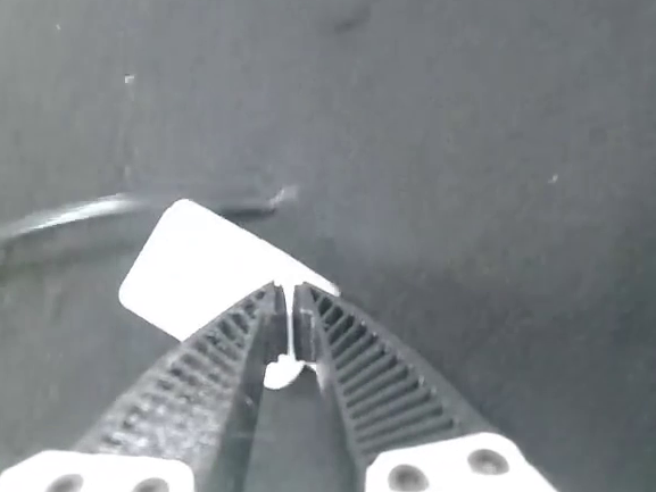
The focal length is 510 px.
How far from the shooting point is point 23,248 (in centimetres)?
16.7

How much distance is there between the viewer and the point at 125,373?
0.494 feet

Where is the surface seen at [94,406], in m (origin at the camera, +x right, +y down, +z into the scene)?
(-0.067, 0.046, 0.151)

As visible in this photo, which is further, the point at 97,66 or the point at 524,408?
the point at 97,66

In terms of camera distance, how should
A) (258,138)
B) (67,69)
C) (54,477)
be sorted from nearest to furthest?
(54,477) < (258,138) < (67,69)

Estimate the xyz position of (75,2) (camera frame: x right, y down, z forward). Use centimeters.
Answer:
(-9.2, -8.8, 18.6)

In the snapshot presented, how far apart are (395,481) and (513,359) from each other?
0.063 m

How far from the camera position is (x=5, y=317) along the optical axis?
0.163m

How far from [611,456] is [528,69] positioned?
100 mm

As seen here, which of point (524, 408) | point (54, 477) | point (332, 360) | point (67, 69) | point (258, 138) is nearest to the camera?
point (54, 477)

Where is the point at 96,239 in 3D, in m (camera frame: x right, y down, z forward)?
(-0.073, -0.002, 0.162)

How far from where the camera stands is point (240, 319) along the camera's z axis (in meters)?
0.115

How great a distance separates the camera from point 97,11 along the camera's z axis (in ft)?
0.597

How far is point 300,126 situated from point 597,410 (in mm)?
108

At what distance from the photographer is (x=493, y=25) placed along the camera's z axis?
0.147m

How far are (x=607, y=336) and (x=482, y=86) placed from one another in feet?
0.240

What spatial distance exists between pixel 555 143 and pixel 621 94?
0.83 inches

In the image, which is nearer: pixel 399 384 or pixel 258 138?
pixel 399 384

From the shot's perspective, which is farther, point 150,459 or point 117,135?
point 117,135

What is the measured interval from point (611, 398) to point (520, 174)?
0.059 meters

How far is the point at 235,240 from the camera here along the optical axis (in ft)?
0.449

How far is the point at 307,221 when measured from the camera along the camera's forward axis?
14.8cm

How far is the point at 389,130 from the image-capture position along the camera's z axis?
14.8cm
